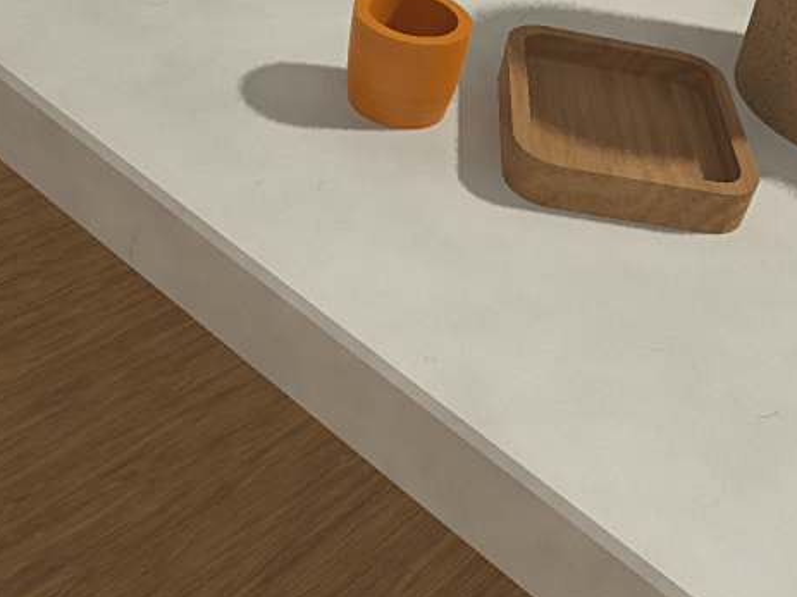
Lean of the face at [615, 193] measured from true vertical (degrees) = 0
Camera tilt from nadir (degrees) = 49
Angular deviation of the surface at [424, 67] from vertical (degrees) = 1
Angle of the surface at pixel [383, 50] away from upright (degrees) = 1
